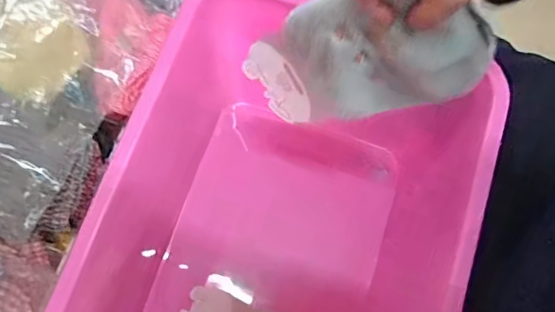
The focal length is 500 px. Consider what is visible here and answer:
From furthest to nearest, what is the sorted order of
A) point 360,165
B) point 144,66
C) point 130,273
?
point 360,165
point 130,273
point 144,66

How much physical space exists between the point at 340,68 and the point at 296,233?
402 mm

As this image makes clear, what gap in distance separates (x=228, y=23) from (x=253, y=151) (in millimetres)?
281

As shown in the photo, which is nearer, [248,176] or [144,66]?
[144,66]

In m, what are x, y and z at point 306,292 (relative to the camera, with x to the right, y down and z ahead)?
(0.045, 0.219, 0.791)

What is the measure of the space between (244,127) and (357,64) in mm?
403

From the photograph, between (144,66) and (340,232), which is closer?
(144,66)

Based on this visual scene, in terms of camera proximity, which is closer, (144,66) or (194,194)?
(144,66)

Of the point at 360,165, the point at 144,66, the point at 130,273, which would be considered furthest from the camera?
the point at 360,165

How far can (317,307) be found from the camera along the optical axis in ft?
2.55

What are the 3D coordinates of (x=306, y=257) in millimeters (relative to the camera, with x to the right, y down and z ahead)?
(47, 167, 820)

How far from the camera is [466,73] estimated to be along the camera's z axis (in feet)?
1.49

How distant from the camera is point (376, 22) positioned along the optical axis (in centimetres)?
44.3

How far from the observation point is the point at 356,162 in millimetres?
856

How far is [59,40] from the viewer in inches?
26.50

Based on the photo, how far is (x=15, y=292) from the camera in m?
0.59

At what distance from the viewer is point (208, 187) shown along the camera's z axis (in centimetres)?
86.0

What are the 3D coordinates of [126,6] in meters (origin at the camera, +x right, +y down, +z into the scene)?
(-0.185, -0.184, 0.618)

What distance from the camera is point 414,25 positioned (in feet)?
1.40

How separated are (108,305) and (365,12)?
568 millimetres

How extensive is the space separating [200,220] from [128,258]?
13.4cm

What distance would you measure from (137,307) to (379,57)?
1.744 ft

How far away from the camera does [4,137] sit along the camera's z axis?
564 millimetres
